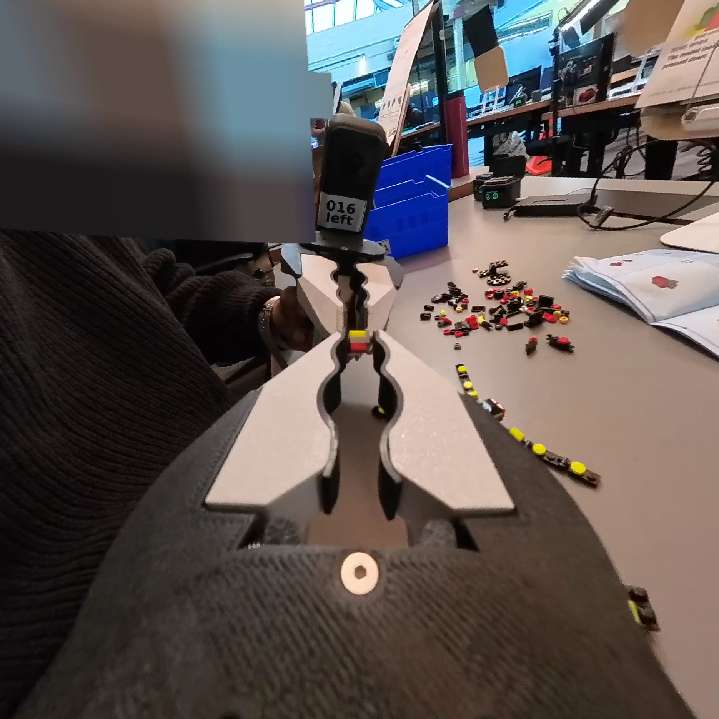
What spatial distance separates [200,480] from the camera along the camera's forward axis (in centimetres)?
6.9

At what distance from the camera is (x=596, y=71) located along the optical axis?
1.59m

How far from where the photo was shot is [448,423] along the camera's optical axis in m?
0.08

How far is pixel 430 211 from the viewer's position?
0.56 metres

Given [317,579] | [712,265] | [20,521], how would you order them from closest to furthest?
1. [317,579]
2. [20,521]
3. [712,265]

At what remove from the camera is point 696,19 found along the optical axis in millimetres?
317

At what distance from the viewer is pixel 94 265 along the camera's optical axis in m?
0.23

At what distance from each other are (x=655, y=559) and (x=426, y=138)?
16.901ft

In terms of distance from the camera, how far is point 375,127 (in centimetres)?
22.0

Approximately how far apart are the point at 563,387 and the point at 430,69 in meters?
6.24

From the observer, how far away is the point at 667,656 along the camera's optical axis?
0.440 ft

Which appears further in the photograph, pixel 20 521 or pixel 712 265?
pixel 712 265

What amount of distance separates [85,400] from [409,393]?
0.673 ft

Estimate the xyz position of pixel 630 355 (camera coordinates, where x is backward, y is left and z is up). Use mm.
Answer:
(-272, -240, 4)

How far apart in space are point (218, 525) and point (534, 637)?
55mm

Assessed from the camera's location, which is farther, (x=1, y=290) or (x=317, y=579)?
(x=1, y=290)

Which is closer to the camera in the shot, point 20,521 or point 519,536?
point 519,536

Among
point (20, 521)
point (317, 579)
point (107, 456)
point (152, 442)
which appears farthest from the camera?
point (152, 442)

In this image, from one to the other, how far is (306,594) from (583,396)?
0.915ft

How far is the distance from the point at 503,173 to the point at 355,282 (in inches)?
27.54

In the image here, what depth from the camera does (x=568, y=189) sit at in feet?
2.27

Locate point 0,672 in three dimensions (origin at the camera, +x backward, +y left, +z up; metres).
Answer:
(-0.126, 0.144, -0.126)

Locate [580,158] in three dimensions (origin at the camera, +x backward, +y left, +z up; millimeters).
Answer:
(-2109, -1519, 1379)
